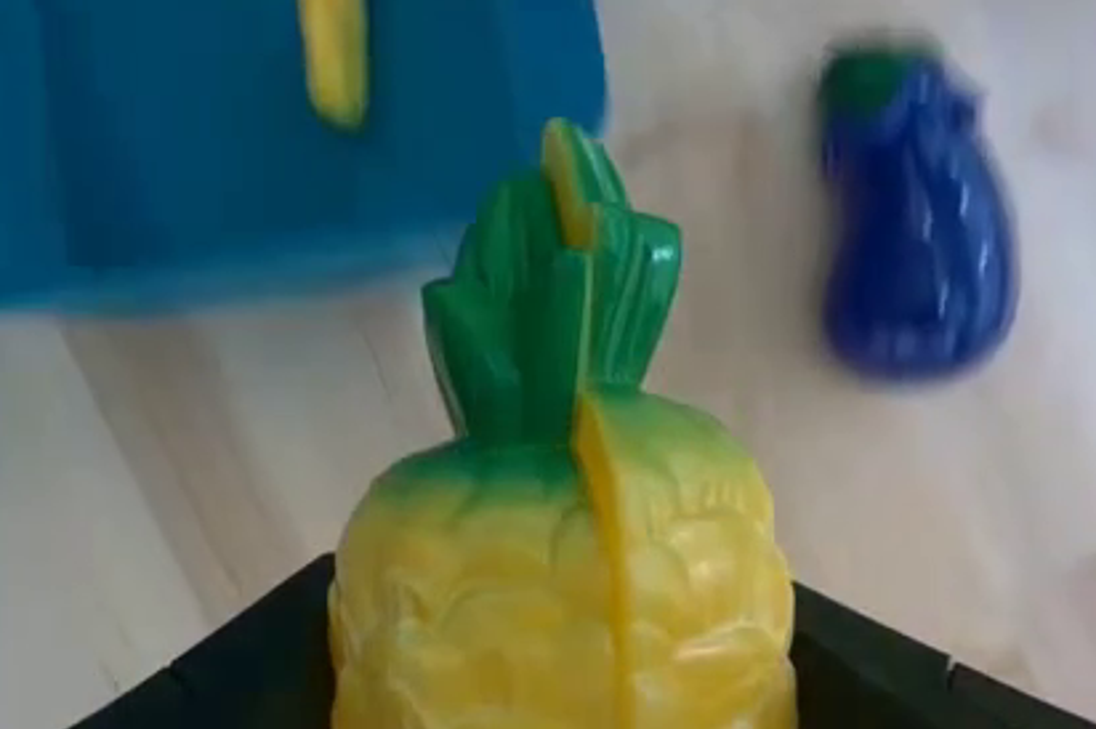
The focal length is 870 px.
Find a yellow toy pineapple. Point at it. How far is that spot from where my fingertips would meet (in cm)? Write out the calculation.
Where the fingertips would meet: at (555, 593), depth ≈ 10.9 cm
Yellow toy pineapple: at (557, 634), depth ≈ 7.1 cm
Ahead = object depth - fingertip depth = 7.1 - 10.9 = -3.8 cm
Right of the fingertips ≈ -0.4 cm
Down from the fingertips ≈ -0.3 cm
Distance = √(ahead² + right² + down²) = √((-3.8)² + (-0.4)² + (-0.3)²) = 3.8 cm
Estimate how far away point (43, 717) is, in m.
0.201
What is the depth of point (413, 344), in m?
0.195
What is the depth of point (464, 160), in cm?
19.2
